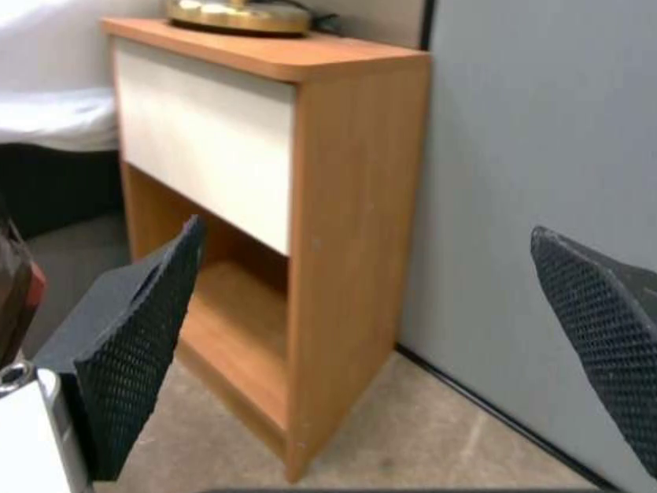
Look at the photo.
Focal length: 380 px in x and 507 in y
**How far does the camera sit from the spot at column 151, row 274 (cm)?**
The spot at column 151, row 274 sits about 9.9 centimeters away.

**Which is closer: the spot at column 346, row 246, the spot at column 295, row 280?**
The spot at column 295, row 280 is closest.

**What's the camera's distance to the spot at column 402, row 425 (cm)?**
That's 61.2 centimeters.

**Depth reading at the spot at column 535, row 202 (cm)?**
I'd estimate 52.6 centimeters.

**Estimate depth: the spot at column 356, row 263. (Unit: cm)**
Depth: 52.6 centimeters.

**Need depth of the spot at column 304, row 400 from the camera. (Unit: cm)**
That's 49.6 centimeters.

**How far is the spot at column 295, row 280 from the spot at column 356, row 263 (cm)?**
roughly 12.6 centimeters

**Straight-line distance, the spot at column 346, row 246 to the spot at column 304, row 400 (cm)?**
Roughly 15.7 centimeters.

